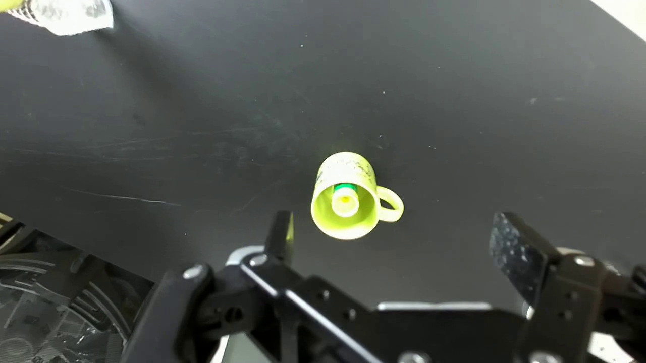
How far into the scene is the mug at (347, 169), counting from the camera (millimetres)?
about 468 mm
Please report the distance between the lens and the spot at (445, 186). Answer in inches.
about 21 in
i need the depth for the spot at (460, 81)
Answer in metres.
about 0.48 m
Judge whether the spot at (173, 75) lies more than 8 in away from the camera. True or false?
true
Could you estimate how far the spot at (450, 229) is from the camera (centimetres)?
about 57 cm
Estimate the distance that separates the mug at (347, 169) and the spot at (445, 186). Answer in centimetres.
about 17 cm
